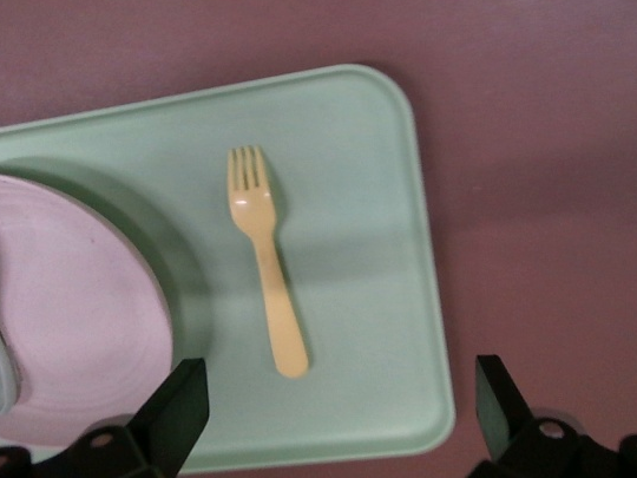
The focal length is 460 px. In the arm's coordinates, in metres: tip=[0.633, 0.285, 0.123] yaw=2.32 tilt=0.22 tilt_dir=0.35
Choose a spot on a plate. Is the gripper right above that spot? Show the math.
Plate: at (79, 306)
Where the gripper would land: (368, 234)
Error right in the image ≈ -0.192 m
Error up in the image ≈ -0.052 m
Image right, in the arm's axes = (cos(yaw), sin(yaw)) = (cos(2.32), sin(2.32)) = (-0.681, 0.732)
Image up, in the arm's axes = (-sin(yaw), cos(yaw)) = (-0.732, -0.681)
Move = error right × image right + error up × image up = -0.192 × (-0.681, 0.732) + (-0.052) × (-0.732, -0.681) = (0.169, -0.105) m
New position = tip + move = (0.633, 0.285) + (0.169, -0.105) = (0.802, 0.180) m
Distance to move = √(0.169² + (-0.105)²) = 0.199 m
Lined up (within 0.02 m)? 0.199 ≥ 0.02, so no
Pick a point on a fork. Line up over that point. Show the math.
Fork: at (249, 195)
Where the gripper would land: (368, 234)
Error right in the image ≈ -0.069 m
Error up in the image ≈ 0.026 m
Image right, in the arm's axes = (cos(yaw), sin(yaw)) = (cos(2.32), sin(2.32)) = (-0.681, 0.732)
Image up, in the arm's axes = (-sin(yaw), cos(yaw)) = (-0.732, -0.681)
Move = error right × image right + error up × image up = -0.069 × (-0.681, 0.732) + 0.026 × (-0.732, -0.681) = (0.028, -0.068) m
New position = tip + move = (0.633, 0.285) + (0.028, -0.068) = (0.661, 0.217) m
Distance to move = √(0.028² + (-0.068)²) = 0.074 m
Lined up before moving (within 0.02 m)? 0.074 ≥ 0.02, so no
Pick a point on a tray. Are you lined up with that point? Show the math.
Tray: at (334, 126)
Where the gripper would land: (368, 234)
Error right in the image ≈ -0.019 m
Error up in the image ≈ 0.065 m
Image right, in the arm's axes = (cos(yaw), sin(yaw)) = (cos(2.32), sin(2.32)) = (-0.681, 0.732)
Image up, in the arm's axes = (-sin(yaw), cos(yaw)) = (-0.732, -0.681)
Move = error right × image right + error up × image up = -0.019 × (-0.681, 0.732) + 0.065 × (-0.732, -0.681) = (-0.035, -0.058) m
New position = tip + move = (0.633, 0.285) + (-0.035, -0.058) = (0.598, 0.227) m
Distance to move = √((-0.035)² + (-0.058)²) = 0.068 m
Lined up (within 0.02 m)? 0.068 ≥ 0.02, so no
